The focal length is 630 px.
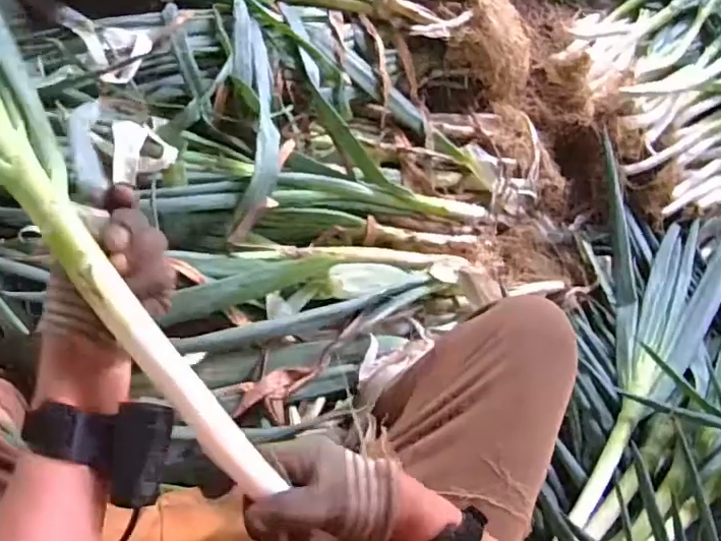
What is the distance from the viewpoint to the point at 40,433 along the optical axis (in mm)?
357

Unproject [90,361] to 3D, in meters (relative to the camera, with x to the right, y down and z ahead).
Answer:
(-0.172, 0.063, 0.378)

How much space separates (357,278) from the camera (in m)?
0.83

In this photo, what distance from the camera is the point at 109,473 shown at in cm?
36.4

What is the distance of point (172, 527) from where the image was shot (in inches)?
18.26

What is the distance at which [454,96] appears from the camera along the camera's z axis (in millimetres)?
1132

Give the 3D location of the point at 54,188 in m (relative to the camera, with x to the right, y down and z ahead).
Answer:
(-0.197, -0.052, 0.369)

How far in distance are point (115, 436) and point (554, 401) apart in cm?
40.3

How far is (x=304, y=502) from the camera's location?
37.8 cm

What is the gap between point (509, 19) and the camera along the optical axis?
1.05 metres

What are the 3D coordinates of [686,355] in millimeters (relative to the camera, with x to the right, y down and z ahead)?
(478, 131, 814)

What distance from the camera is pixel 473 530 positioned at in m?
0.41

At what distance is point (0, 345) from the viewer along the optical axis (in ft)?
2.28
